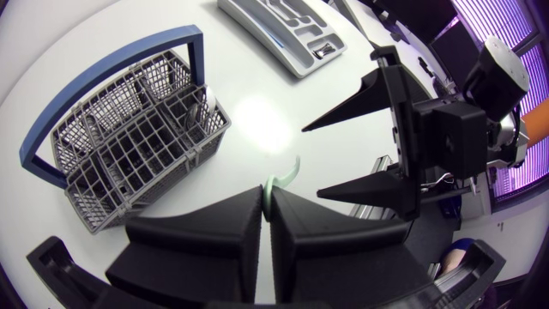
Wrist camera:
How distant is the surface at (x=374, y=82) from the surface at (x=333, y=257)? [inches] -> 5.3 inches
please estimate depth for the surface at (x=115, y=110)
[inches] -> 7.1 inches
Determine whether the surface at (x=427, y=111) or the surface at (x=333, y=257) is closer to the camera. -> the surface at (x=333, y=257)
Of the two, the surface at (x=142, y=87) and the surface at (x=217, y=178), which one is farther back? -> the surface at (x=217, y=178)
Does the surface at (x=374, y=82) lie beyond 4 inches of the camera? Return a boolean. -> true
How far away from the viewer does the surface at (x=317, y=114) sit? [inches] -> 17.1 inches
